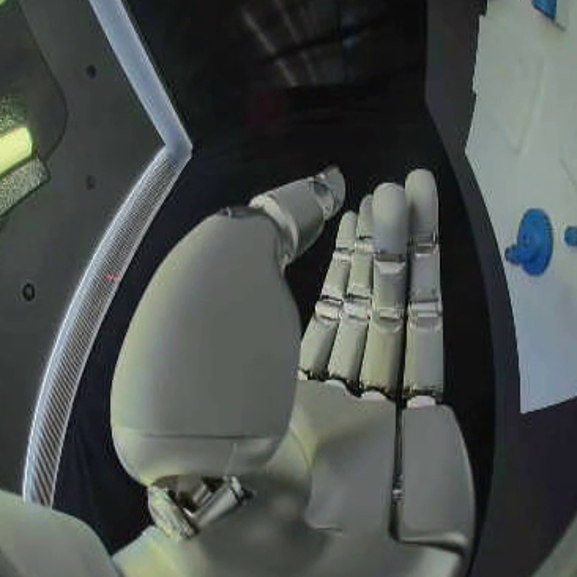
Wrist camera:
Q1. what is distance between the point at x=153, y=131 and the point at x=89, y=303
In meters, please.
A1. 1.368

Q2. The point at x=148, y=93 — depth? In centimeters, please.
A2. 141.9

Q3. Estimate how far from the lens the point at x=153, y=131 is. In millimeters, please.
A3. 1557

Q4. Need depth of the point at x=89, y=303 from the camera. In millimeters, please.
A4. 1132

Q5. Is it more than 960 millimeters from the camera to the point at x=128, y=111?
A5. yep

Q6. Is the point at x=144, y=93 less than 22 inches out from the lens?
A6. nope

